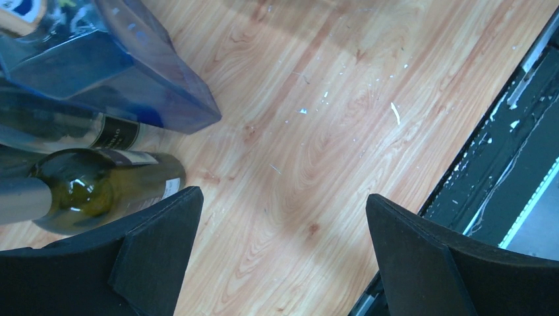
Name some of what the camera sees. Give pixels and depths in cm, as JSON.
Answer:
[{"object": "blue bottle", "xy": [132, 78], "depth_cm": 18.7}, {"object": "green bottle", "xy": [99, 191], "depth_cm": 22.8}]

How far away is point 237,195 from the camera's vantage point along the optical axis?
16.55 inches

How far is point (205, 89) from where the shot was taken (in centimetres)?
37.5

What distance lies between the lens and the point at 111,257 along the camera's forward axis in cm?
7.4

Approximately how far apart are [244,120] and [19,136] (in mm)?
248

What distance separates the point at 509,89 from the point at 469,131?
0.287 ft

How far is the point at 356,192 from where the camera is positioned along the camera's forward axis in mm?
421

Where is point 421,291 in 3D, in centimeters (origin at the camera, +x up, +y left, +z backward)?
(-4.1, -4.3, -8.9)

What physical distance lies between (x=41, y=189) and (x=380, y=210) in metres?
0.217

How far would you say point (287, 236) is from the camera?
0.421 metres

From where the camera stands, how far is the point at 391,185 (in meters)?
0.421

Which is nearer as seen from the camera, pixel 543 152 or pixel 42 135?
pixel 42 135

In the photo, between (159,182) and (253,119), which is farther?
(253,119)

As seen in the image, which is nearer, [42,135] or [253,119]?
[42,135]

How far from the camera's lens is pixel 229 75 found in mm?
419

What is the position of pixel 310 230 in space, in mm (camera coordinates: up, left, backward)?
(-102, -38, -421)

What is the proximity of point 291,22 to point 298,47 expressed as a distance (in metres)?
0.039

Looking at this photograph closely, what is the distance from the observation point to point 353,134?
420 millimetres
